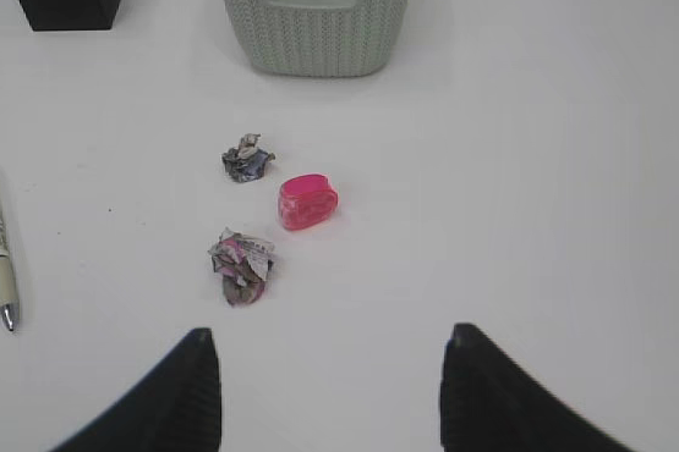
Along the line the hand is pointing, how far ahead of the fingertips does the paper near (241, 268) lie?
222 mm
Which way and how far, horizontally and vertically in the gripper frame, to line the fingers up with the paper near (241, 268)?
49 mm to the left and 105 mm down
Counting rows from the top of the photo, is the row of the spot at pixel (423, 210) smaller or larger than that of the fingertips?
smaller
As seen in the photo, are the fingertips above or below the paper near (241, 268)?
below
